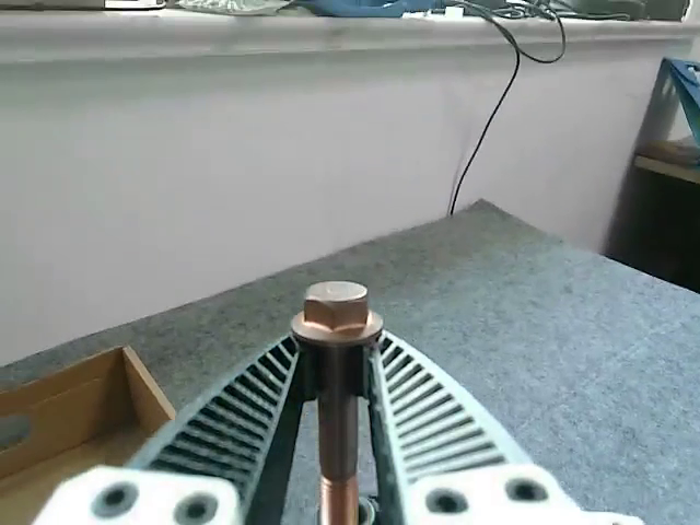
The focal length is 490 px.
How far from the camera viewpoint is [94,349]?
0.41m

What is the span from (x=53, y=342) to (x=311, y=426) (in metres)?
0.23

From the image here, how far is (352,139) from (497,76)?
257 millimetres

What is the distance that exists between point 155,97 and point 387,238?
0.34 metres

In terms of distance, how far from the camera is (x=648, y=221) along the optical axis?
51.19 inches

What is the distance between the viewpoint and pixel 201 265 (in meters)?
0.47

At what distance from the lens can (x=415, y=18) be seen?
510 mm

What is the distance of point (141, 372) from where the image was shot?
301 mm

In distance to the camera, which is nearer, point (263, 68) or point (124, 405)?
point (124, 405)

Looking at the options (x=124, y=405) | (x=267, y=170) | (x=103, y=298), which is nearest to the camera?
(x=124, y=405)

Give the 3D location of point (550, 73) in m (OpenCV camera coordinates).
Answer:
(0.302, -0.283, 0.743)

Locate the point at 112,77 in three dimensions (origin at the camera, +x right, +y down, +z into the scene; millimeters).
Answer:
(-172, -135, 359)

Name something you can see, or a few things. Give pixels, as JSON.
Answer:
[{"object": "bolt", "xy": [336, 312]}]

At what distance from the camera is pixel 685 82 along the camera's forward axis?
1045 millimetres

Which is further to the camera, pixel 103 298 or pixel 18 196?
pixel 103 298

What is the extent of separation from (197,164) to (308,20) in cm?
15.7

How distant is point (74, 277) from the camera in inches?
15.64

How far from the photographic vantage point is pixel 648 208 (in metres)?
1.27
